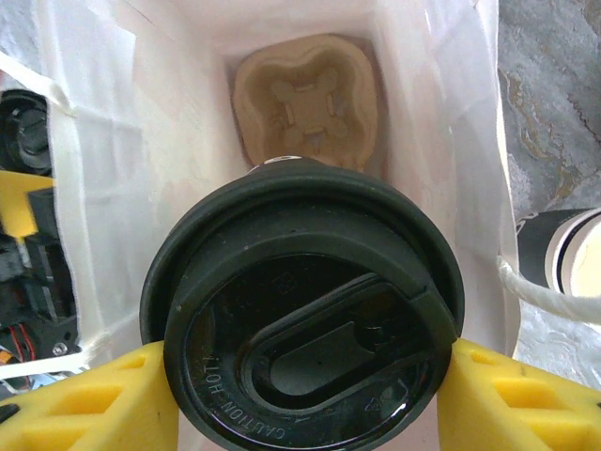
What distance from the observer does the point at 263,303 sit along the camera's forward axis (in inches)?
3.32

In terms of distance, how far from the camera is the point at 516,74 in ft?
1.094

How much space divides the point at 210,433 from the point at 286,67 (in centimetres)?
25.0

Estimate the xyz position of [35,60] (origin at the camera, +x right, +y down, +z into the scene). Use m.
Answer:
(-0.277, -0.172, 0.377)

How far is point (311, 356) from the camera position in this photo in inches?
3.50

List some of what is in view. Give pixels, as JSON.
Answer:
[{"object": "brown pulp cup carrier", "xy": [305, 99]}]

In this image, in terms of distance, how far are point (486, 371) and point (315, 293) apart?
0.127 ft

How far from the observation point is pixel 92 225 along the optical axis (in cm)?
12.0

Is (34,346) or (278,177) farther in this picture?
(34,346)

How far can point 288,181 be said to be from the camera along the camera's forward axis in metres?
0.085

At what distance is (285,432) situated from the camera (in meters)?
0.095

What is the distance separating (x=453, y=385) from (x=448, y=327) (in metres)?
0.013

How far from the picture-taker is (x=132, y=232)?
141 mm

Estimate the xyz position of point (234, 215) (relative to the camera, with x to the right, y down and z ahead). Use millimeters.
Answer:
(-16, -2, 88)

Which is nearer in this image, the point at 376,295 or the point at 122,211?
the point at 376,295

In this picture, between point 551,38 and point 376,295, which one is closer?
point 376,295

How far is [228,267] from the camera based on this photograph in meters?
0.077

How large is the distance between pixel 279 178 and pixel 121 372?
0.054 metres
